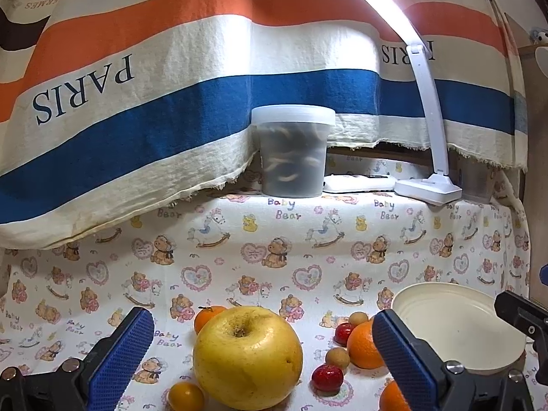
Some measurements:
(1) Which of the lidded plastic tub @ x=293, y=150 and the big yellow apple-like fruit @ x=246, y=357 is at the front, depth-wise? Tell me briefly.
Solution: The big yellow apple-like fruit is closer.
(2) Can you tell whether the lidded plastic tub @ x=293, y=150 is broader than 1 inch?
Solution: yes
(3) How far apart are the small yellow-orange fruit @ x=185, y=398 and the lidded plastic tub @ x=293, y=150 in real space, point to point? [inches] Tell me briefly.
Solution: roughly 10.4 inches
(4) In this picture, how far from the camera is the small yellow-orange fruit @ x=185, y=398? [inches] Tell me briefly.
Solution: About 6.3 inches from the camera.
